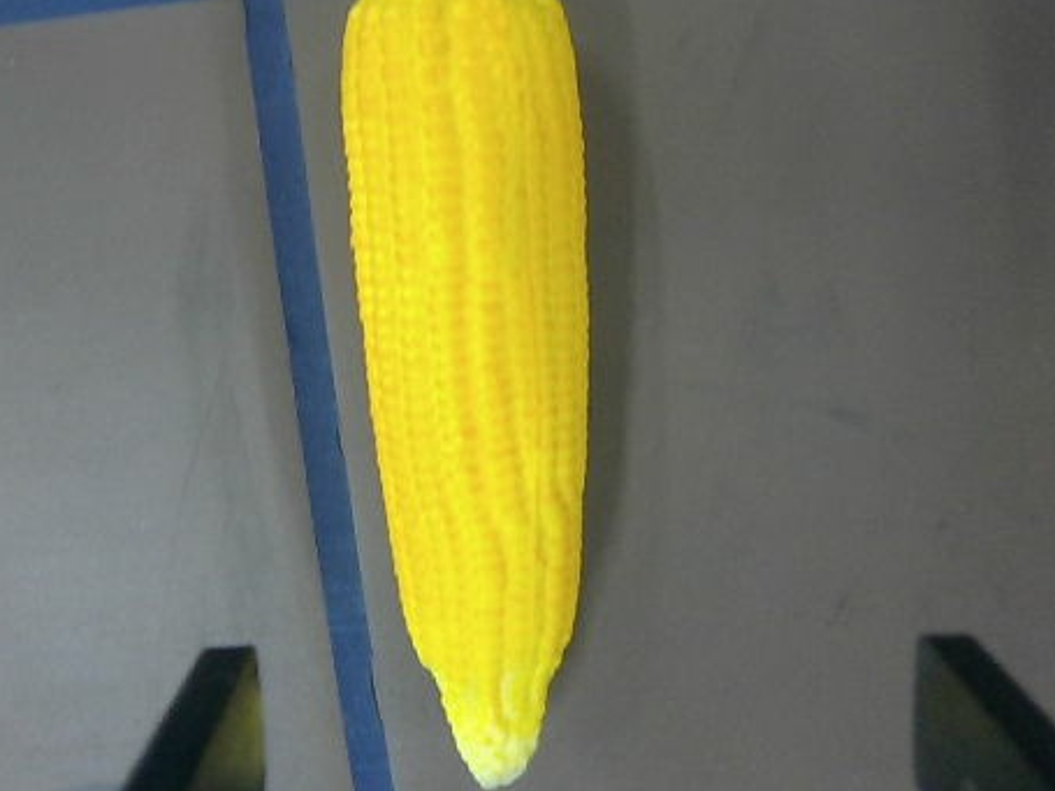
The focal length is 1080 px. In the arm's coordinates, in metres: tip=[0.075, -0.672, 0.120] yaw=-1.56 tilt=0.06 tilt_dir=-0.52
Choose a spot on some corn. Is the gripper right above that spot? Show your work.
Corn: pixel (462, 133)
Spot straight below the gripper: (550, 536)
Gap right in the picture ≈ -0.016 m
Gap up in the picture ≈ 0.083 m
Picture right, in the arm's axes = (cos(yaw), sin(yaw)) = (cos(-1.56), sin(-1.56)) = (0.011, -1.000)
Picture up, in the arm's axes = (-sin(yaw), cos(yaw)) = (1.000, 0.011)
Move = gap right · picture right + gap up · picture up = -0.016 · (0.011, -1.000) + 0.083 · (1.000, 0.011) = (0.083, 0.017) m
New position = tip + move = (0.075, -0.672) + (0.083, 0.017) = (0.158, -0.655) m
Distance to move = √(0.083² + 0.017²) = 0.085 m
Lined up (within 0.02 m)? 0.085 ≥ 0.02, so no
